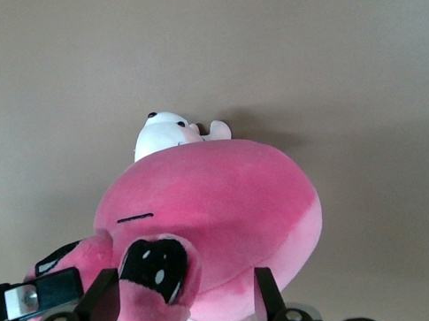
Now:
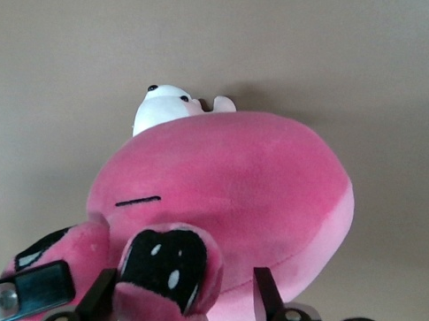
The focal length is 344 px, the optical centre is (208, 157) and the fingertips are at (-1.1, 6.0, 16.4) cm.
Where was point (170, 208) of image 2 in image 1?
[160, 222]
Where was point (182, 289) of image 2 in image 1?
[166, 284]
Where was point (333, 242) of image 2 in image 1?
[303, 249]
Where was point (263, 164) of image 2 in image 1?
[237, 184]
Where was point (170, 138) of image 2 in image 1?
[162, 165]
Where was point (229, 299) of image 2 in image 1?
[211, 297]
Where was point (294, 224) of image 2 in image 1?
[264, 233]
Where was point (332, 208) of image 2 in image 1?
[298, 220]
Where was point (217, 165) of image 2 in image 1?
[198, 187]
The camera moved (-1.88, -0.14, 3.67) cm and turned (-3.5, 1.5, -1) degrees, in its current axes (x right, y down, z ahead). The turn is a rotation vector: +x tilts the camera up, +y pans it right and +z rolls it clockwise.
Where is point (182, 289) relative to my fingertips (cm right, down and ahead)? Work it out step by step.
In image 1: (166, 284)
Lens distortion: small
With the camera's turn undone = (166, 284) rotated by (3.5, -1.5, 1) degrees = (156, 260)
Shift in y = 260 − 289 = -29 px
Pixels from centre = 260 − 157 = 103 px
Depth = (focal length × move down − pixels from centre × move ahead) ÷ shift = (344 × (-0.14) − 103 × 3.67) ÷ (-29) = (-48.16 − 378.01) ÷ (-29) = -426.17 ÷ (-29) = 14.7 cm
Right of the camera = (x − centre x) × depth ÷ focal length = (182 − 208) × 14.7 ÷ 344 = -1.1 cm
Down from the camera = (y − centre y) × depth ÷ focal length = (289 − 157) × 14.7 ÷ 344 = 5.6 cm
From the fingertips = (right, down, depth) − fingertips = (-1.1, 5.6, 14.7) − (-1.1, 6.0, 16.4) = (0.0, -0.4, -1.7) cm
Between the fingers? yes
